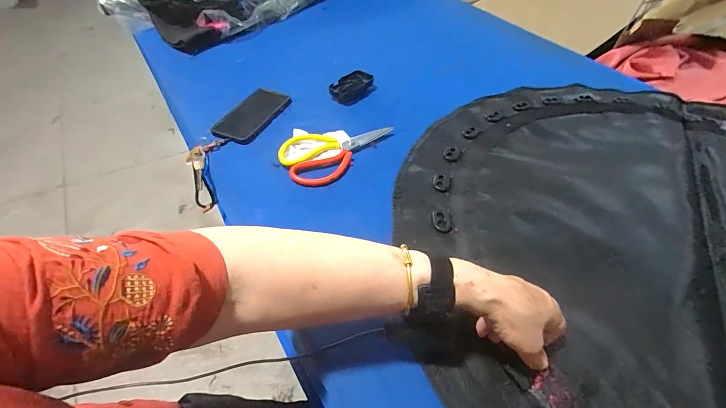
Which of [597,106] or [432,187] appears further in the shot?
[597,106]

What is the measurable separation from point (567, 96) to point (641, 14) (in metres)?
0.85

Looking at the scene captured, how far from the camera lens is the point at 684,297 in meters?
0.44

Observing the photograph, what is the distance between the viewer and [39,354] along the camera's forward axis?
0.600 ft

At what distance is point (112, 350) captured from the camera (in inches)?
8.38

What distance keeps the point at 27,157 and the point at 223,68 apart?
4.446 feet

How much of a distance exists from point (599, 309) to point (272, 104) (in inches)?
24.62

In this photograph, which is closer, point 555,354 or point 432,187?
point 555,354

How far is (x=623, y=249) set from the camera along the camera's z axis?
19.03 inches

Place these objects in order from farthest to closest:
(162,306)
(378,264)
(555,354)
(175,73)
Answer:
(175,73), (555,354), (378,264), (162,306)

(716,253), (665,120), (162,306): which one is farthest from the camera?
(665,120)

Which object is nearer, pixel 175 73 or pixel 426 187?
pixel 426 187

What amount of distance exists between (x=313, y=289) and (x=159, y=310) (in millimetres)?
110

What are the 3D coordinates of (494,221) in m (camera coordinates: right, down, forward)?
(0.193, 0.025, 0.500)

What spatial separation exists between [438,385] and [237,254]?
25.0cm

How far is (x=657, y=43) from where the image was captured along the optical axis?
133.7 centimetres

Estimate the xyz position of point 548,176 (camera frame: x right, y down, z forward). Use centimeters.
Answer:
(30.9, -4.6, 56.9)

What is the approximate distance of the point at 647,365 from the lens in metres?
0.38

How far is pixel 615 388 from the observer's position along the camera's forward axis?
1.191 ft

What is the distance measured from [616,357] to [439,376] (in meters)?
0.21

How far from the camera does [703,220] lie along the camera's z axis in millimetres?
528

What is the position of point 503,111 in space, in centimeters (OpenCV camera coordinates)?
(29.5, -19.5, 71.8)

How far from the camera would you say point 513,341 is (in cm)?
31.8
